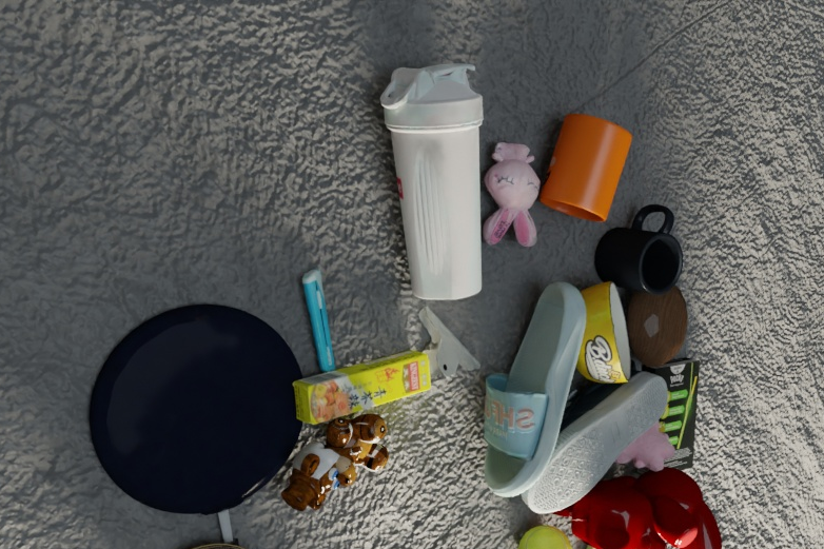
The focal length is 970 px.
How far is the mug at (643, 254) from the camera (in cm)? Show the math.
Edges: (651, 204), (651, 293)
True size parallel to the image plane ≈ 10.5 cm
Size in pixels = 293 − 204 = 89 px
Distance from the camera = focal length × true size ÷ size in pixels = 970 × 10.5 ÷ 89 = 114.4 cm
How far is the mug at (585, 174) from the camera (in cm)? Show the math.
Edges: (601, 118), (570, 215)
True size parallel to the image plane ≈ 11.4 cm
Size in pixels = √((601 − 570)² + (215 − 118)²) = 102 px
Distance from the camera = focal length × true size ÷ size in pixels = 970 × 11.4 ÷ 102 = 108.4 cm
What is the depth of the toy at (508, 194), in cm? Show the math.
Edges: (501, 142), (495, 244)
True size parallel to the image plane ≈ 10.9 cm
Size in pixels = √((501 − 495)² + (244 − 142)²) = 102 px
Distance from the camera = focal length × true size ÷ size in pixels = 970 × 10.9 ÷ 102 = 103.7 cm
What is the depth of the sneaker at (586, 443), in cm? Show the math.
Edges: (525, 504), (657, 374)
True size parallel to the image plane ≈ 21.8 cm
Size in pixels = √((657 − 525)² + (504 − 374)²) = 185 px
Distance from the camera = focal length × true size ÷ size in pixels = 970 × 21.8 ÷ 185 = 114.3 cm
